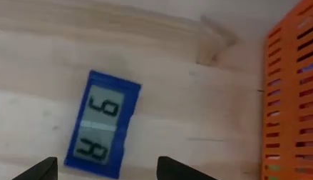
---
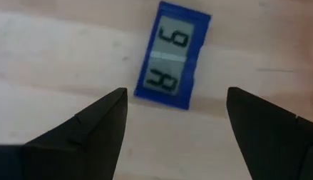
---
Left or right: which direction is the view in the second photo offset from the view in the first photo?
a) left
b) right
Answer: a)
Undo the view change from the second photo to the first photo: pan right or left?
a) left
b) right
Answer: a)
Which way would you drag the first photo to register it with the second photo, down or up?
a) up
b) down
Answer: a)
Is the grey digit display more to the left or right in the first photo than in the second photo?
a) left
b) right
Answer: a)
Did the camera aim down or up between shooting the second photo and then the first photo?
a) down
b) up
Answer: b)
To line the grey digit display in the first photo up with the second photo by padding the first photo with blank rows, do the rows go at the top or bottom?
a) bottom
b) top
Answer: a)
